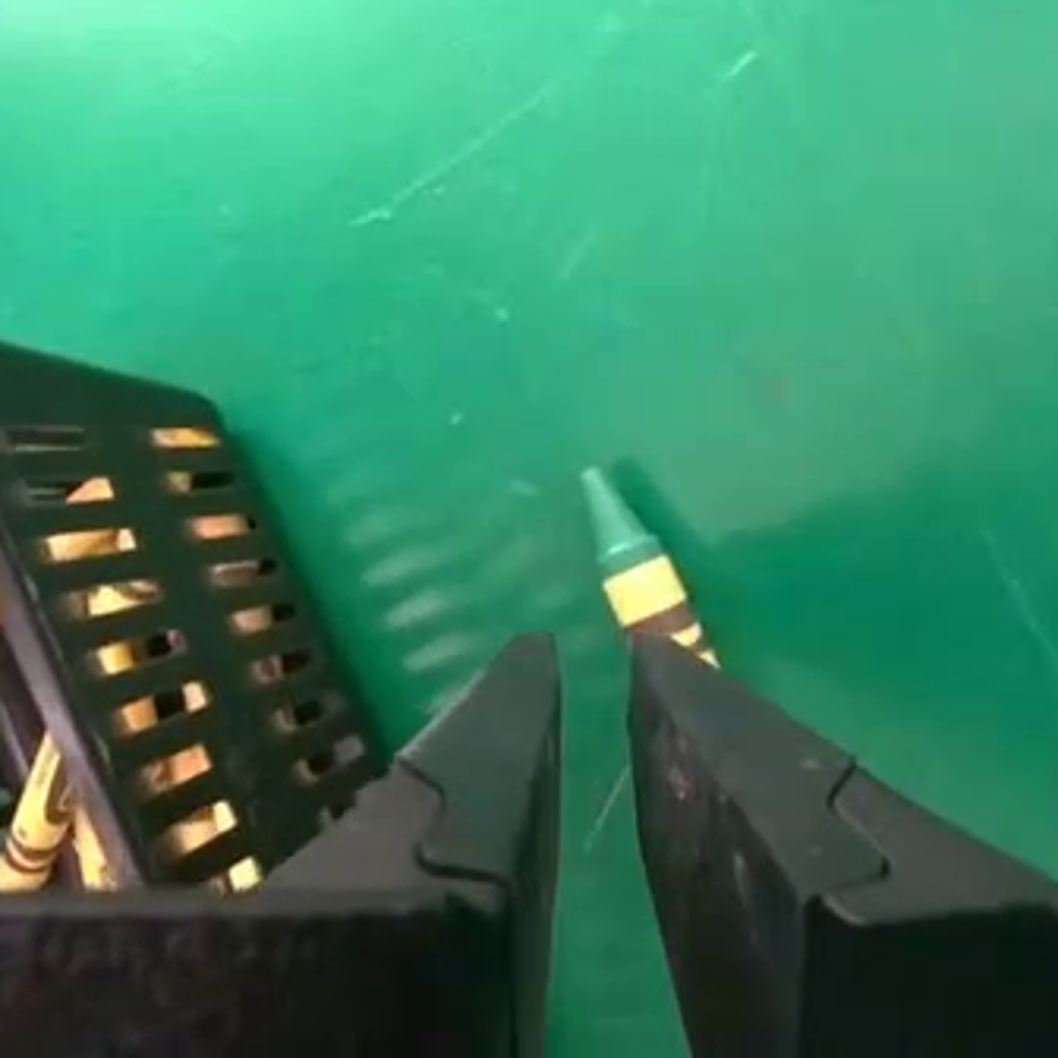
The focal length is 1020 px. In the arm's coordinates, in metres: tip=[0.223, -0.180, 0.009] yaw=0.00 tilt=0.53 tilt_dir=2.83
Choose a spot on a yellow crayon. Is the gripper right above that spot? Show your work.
Yellow crayon: at (637, 580)
Where the gripper would land: (659, 631)
Gap right in the image ≈ -0.001 m
Gap up in the image ≈ 0.008 m
Image right, in the arm's axes = (cos(yaw), sin(yaw)) = (cos(0.00), sin(0.00)) = (1.000, 0.000)
Image up, in the arm's axes = (-sin(yaw), cos(yaw)) = (0.000, 1.000)
Move = gap right × image right + gap up × image up = -0.001 × (1.000, 0.000) + 0.008 × (0.000, 1.000) = (-0.001, 0.008) m
Goal = tip + move = (0.223, -0.180) + (-0.001, 0.008) = (0.222, -0.172) m
Length of the move = √((-0.001)² + 0.008²) = 0.008 m
Lined up (within 0.02 m)? 0.008 < 0.02, so yes
